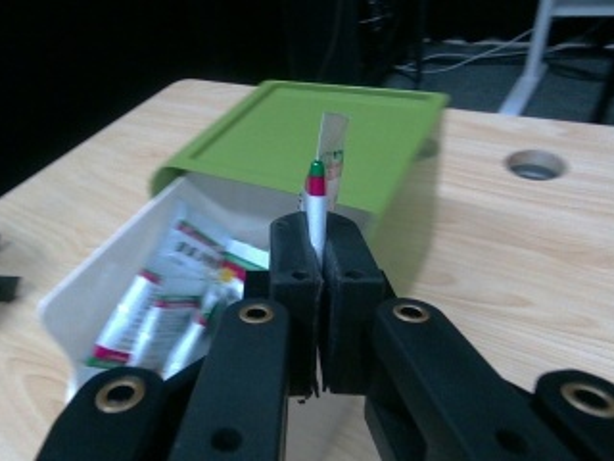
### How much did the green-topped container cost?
The photo can't show what the container cost.

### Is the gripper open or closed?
Closed, or nearly so

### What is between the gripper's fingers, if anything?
A thin white packet with red and green markings

### Figure out the depth difference between the spot at (534, 83) and the closer white box at (114, 289)
No need to be exact.
~1395 millimeters

### Of the sachet at (317, 212) and the spot at (421, 337), is the latter farther from the camera?
No

